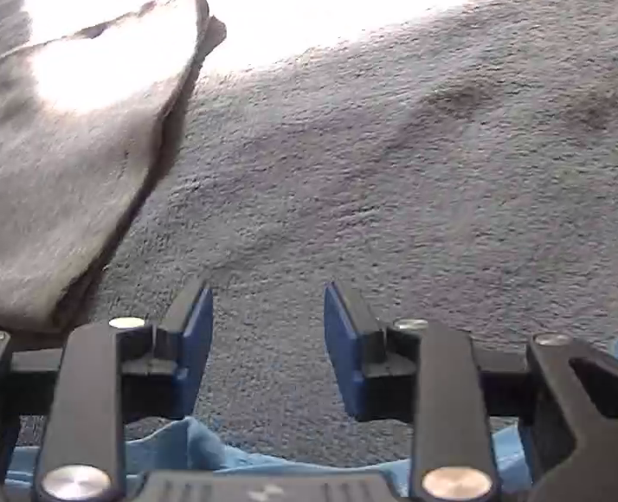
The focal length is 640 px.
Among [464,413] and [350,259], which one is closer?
[464,413]

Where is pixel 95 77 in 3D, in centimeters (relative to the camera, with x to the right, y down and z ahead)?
(-13.4, -10.7, 38.2)

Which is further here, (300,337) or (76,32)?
(76,32)

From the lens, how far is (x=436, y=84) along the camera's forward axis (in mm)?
292

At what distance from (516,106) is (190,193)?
15.2cm

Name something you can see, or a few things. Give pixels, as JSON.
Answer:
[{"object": "blue garment", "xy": [195, 446]}]

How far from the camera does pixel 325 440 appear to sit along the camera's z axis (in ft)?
0.65

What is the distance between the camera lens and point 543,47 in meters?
0.29

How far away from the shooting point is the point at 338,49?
0.34 meters

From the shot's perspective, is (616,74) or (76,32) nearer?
(616,74)

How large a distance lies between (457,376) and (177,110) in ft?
0.95

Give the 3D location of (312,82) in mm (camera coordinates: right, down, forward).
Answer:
(2, -86, 324)

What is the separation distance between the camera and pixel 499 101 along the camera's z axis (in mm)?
273

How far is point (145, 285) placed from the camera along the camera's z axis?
0.864ft

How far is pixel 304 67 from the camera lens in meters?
0.33

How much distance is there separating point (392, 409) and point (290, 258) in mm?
156

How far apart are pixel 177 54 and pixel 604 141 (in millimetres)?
247

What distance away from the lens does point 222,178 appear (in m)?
0.29
